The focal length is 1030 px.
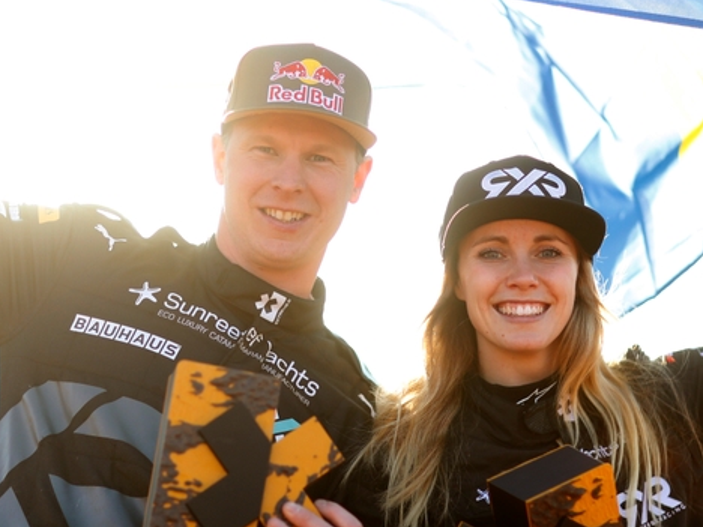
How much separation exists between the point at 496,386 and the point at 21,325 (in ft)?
4.81

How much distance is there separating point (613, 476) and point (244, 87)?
1.70 m

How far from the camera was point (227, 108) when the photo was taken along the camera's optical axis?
138 inches

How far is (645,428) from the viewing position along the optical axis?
301 centimetres

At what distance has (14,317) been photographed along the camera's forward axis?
3.03m

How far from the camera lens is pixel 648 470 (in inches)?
116

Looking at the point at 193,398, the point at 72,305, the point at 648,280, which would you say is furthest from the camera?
the point at 648,280

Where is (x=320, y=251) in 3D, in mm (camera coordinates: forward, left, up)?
(3465, 104, 41)

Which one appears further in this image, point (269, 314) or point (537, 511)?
point (269, 314)

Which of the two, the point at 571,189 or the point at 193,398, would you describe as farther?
the point at 571,189

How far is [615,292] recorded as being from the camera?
4.02 m

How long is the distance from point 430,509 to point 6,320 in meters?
1.36

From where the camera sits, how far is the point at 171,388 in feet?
7.86

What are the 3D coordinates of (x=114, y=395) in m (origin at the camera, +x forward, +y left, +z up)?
(2.93, 0.68, -0.38)

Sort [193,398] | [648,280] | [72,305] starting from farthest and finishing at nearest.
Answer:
[648,280]
[72,305]
[193,398]

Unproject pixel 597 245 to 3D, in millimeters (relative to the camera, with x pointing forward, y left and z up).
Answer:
(3307, -788, 58)

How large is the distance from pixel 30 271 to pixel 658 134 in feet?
7.81

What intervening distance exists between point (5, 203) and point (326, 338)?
1.13 metres

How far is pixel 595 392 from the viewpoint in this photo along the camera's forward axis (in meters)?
3.13

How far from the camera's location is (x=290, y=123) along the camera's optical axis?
342cm

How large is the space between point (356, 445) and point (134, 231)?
1.00 metres

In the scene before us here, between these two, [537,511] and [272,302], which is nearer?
[537,511]

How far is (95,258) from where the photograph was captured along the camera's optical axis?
10.4 feet
